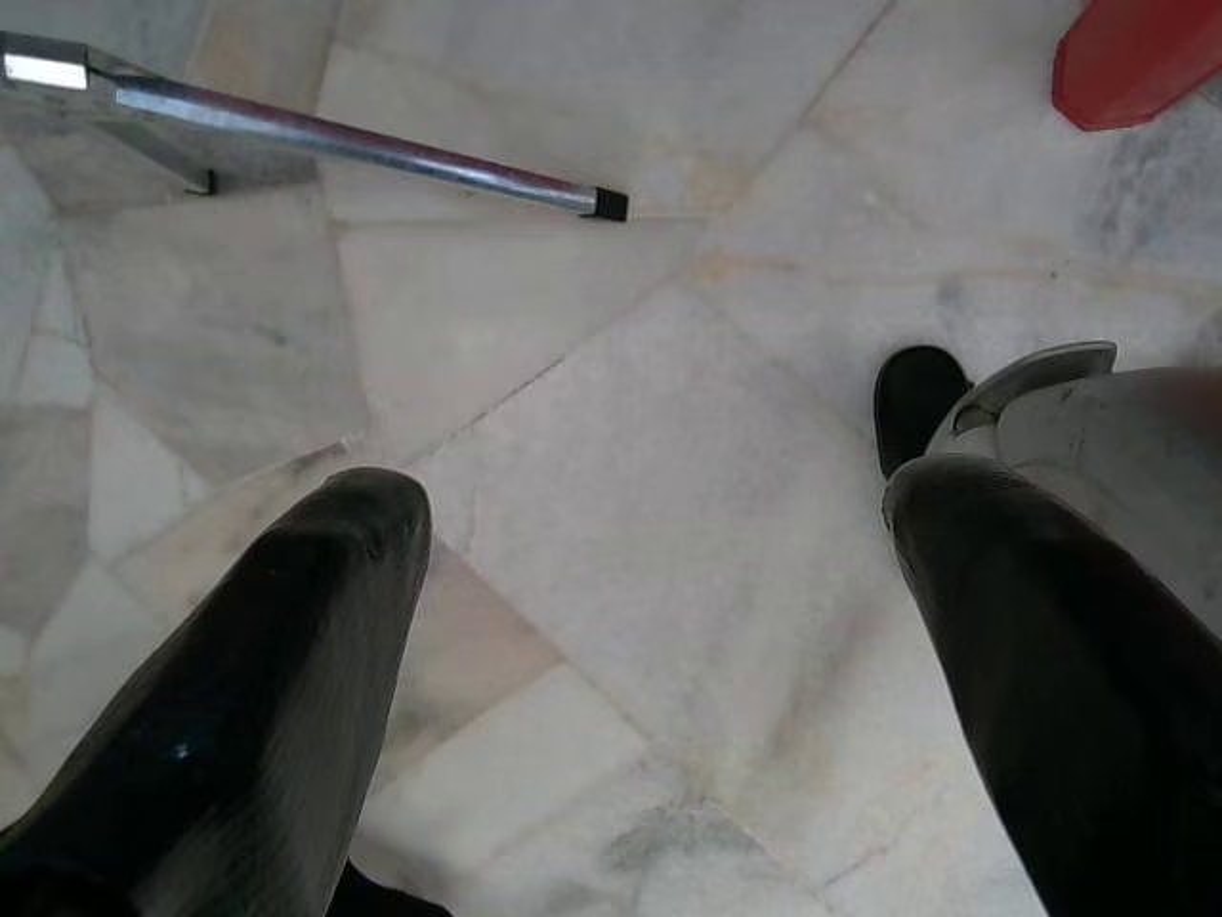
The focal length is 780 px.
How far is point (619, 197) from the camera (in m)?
0.627
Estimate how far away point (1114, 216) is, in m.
0.556
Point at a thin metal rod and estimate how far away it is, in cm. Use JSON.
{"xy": [142, 94], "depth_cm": 39.4}
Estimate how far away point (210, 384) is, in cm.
74.9
